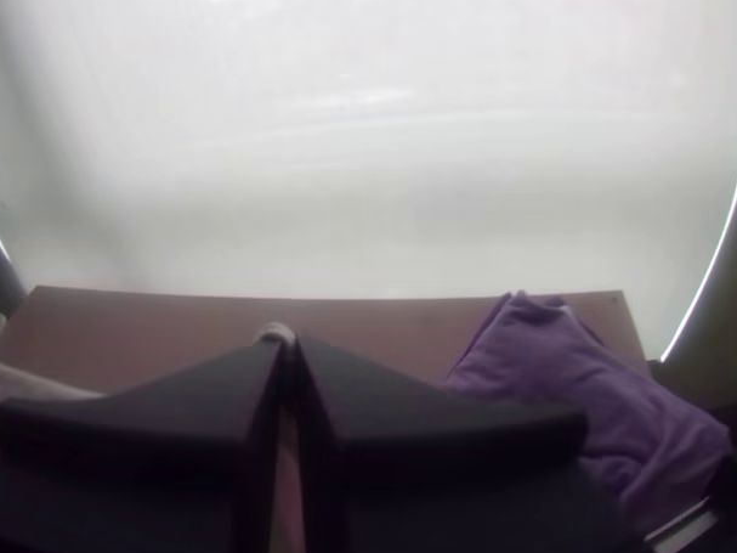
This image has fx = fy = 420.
[INFO] the point at (236, 6) z-depth: 48.3cm
[INFO] the point at (171, 191) z-depth: 71.7cm
[INFO] the point at (372, 344) z-depth: 57.4cm
[INFO] the point at (278, 202) z-depth: 70.5cm
[INFO] the point at (376, 133) z-depth: 60.2cm
[INFO] the point at (38, 30) z-depth: 48.8cm
[INFO] the point at (58, 188) range from camera: 74.2cm
[INFO] distance between the point at (171, 191) and the point at (236, 6): 37.9cm
